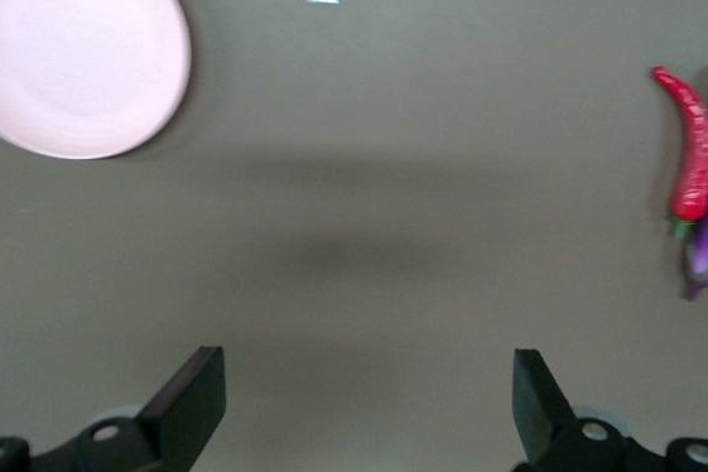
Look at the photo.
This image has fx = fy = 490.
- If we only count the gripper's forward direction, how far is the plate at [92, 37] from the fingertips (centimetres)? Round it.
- 28 centimetres.
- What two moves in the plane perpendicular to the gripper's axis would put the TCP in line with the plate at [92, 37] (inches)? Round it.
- 10 inches left; 6 inches up.
